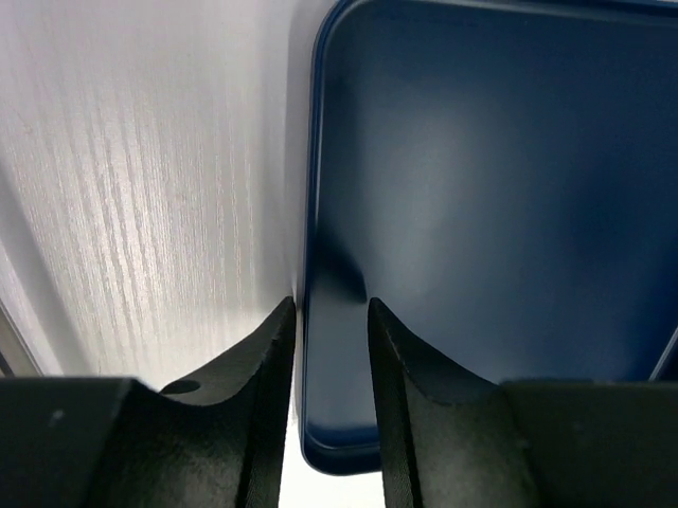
**Question:** Checking: how far is pixel column 284, row 130 from my camera right now, in cm?
**Answer:** Close to 12.5 cm.

**Question:** Range to pixel column 219, row 131, in cm?
**Answer:** About 12.1 cm.

**Question:** At what distance from the camera does pixel column 620, row 98 appear, in cm?
**Answer:** I'd say 14.1 cm.

**Question:** depth of pixel column 594, row 87
[cm]
**Answer:** It's roughly 13.7 cm from the lens.

**Question:** What's the camera's distance to pixel column 493, row 127, in cm?
**Answer:** 13.7 cm from the camera.

**Question:** Depth reading at pixel column 407, row 61, in cm?
**Answer:** The depth is 12.3 cm.

